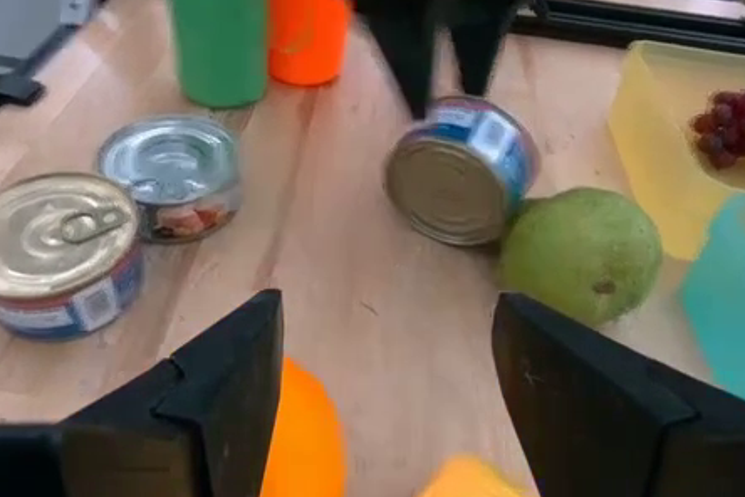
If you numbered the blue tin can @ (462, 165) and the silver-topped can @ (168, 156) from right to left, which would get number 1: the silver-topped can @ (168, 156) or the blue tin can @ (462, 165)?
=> The blue tin can
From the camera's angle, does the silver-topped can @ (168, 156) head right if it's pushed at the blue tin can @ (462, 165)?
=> Yes
